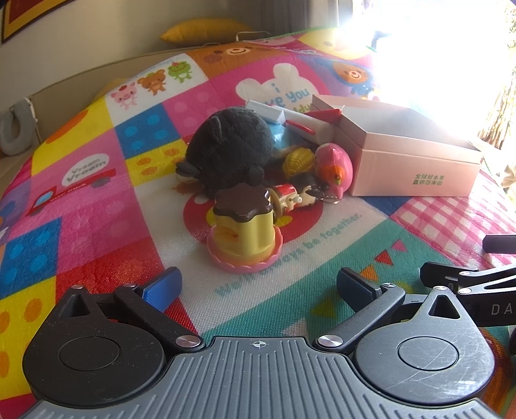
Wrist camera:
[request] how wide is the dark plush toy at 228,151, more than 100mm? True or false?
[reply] False
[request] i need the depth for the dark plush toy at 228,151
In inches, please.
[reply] 7.8in
